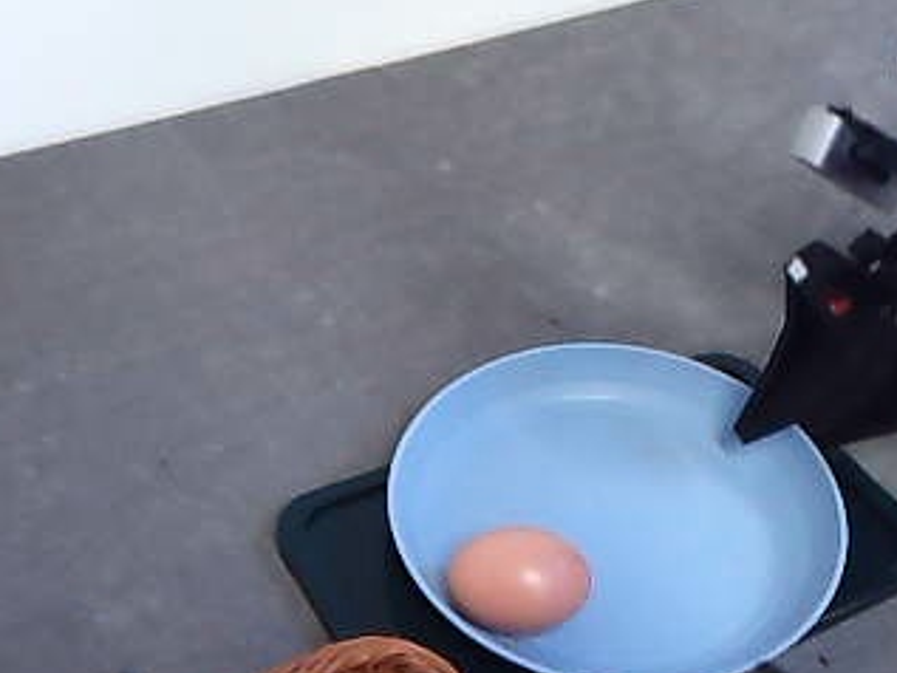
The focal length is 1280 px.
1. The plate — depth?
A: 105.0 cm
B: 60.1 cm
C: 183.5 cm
B
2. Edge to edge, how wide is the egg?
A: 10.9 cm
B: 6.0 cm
B
